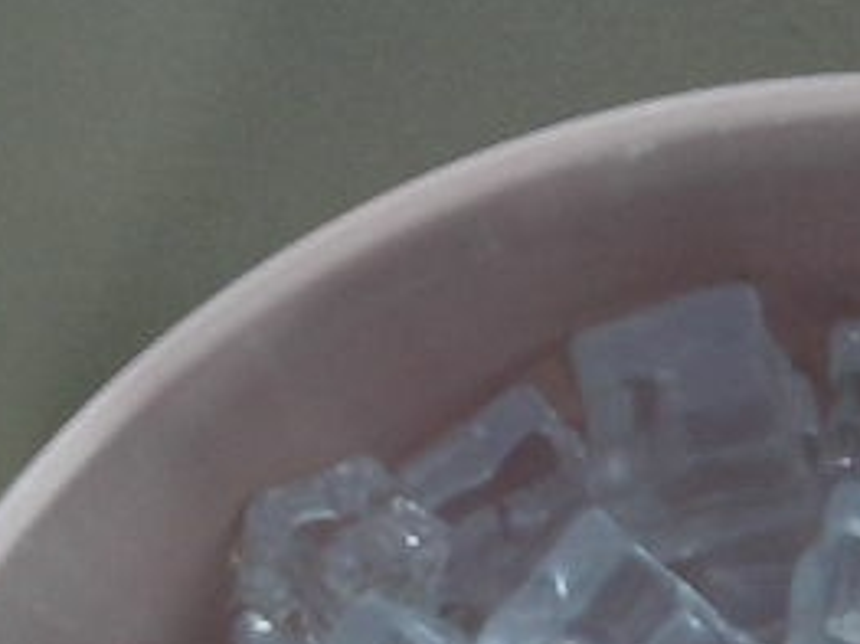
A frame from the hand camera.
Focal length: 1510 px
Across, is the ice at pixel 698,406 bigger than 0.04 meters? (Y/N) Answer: N.
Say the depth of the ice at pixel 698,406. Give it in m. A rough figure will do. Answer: 0.18 meters.
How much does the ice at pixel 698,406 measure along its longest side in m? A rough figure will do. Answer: 0.04 meters.
